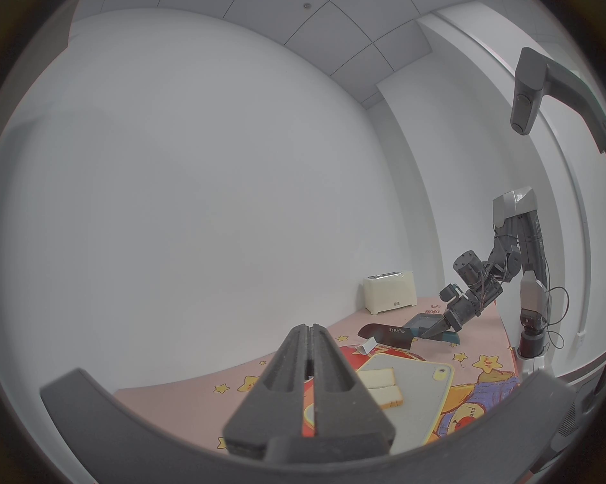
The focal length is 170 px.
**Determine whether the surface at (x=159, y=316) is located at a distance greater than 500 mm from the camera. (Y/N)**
N.

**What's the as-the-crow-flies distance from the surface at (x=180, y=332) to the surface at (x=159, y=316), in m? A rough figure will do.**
0.06 m.

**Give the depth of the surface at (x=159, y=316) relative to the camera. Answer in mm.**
309 mm.

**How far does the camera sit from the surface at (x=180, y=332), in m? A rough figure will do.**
0.33 m.

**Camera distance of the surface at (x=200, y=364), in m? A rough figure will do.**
0.34 m.

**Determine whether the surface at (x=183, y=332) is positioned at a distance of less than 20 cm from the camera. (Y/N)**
N.

